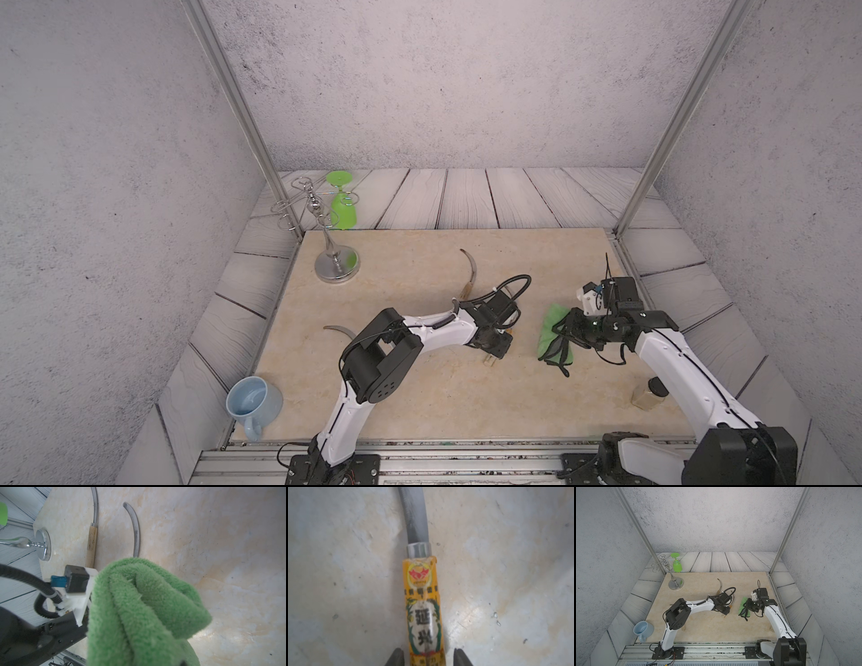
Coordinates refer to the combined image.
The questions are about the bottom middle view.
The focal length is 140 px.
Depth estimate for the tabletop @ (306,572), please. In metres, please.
The tabletop @ (306,572) sits about 0.078 metres away.
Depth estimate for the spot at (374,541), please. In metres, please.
The spot at (374,541) sits about 0.086 metres away.
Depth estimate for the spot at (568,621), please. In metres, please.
The spot at (568,621) sits about 0.131 metres away.
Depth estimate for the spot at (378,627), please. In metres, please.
The spot at (378,627) sits about 0.091 metres away.
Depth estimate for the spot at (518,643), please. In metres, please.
The spot at (518,643) sits about 0.120 metres away.
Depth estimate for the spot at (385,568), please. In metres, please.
The spot at (385,568) sits about 0.089 metres away.
